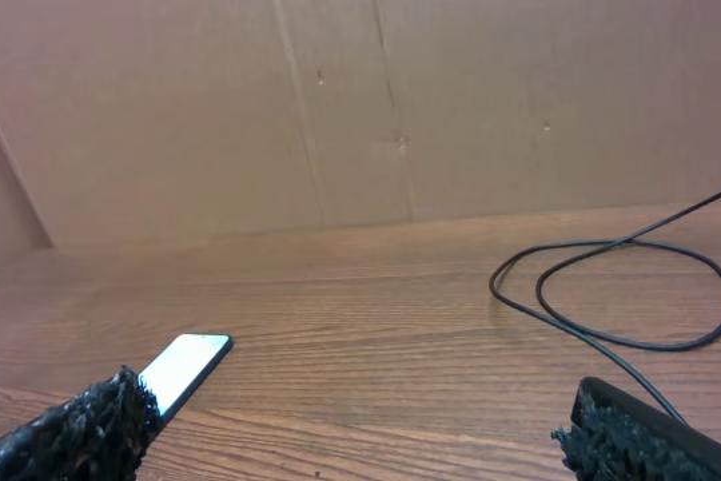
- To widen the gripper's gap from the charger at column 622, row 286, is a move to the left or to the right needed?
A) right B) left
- B) left
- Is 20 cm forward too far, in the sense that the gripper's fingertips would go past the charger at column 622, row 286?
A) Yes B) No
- B) No
